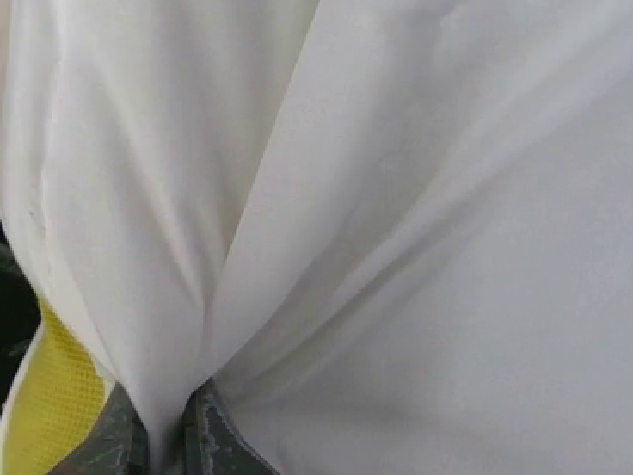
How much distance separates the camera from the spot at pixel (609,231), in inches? Roughly 9 in.
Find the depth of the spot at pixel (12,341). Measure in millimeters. Roughly 206 mm.
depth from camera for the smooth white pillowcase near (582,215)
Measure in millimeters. Roughly 235 mm.
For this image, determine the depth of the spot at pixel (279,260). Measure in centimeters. Roughly 17 cm.
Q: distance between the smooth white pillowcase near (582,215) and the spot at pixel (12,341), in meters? Roughly 0.17 m.
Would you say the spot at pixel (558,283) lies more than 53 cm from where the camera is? No.
